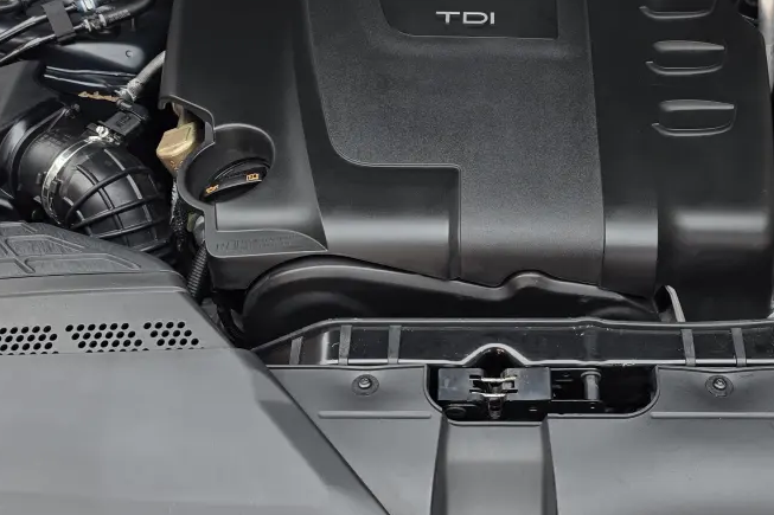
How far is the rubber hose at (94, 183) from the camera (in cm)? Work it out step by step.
Opposite edges: (0, 151), (170, 223)
Real size ≈ 17.8 cm
Apparent size = √((170 - 0)² + (223 - 151)²) = 185 px
Focal length ≈ 1130 px
Distance from the camera = focal length · real size / apparent size = 1130 · 17.8 / 185 = 108.7 cm
